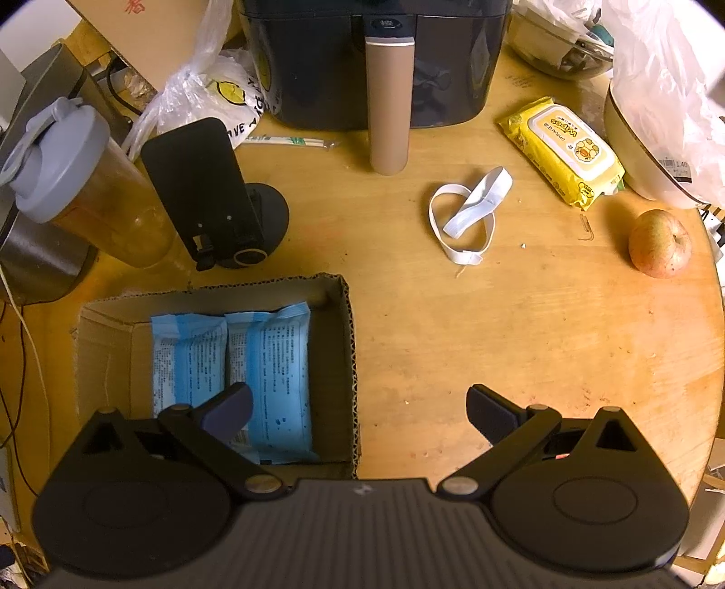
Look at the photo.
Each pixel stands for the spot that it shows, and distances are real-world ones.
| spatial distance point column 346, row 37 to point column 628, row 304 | 15 in. |
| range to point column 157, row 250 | 11 in. |
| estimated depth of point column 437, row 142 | 13 in. |
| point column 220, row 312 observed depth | 10 in. |
